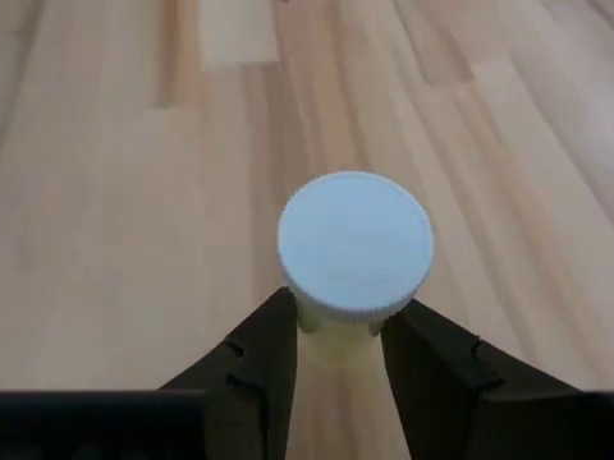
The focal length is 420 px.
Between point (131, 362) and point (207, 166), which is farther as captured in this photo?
point (207, 166)

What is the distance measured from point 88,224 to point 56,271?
2.2 cm

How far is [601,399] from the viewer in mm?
38

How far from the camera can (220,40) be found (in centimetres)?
22.8

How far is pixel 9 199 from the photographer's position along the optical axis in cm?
17.5

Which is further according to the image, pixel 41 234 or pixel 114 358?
pixel 41 234

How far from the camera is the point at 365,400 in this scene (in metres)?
0.134

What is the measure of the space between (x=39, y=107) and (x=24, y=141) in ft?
0.072

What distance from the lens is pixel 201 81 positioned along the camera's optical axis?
211 millimetres

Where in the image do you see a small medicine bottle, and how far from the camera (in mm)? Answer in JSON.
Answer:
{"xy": [354, 249], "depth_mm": 68}

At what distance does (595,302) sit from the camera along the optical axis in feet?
0.490

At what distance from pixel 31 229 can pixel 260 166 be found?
9.7 cm

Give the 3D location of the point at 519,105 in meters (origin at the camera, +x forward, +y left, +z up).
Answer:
(0.200, -0.103, 0.060)

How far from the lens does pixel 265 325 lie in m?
0.081

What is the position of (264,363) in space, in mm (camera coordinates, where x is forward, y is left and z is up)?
(66, 7, -21)

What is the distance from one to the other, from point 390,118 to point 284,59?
0.067 meters

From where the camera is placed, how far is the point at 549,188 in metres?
0.175

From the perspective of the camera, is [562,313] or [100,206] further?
[100,206]
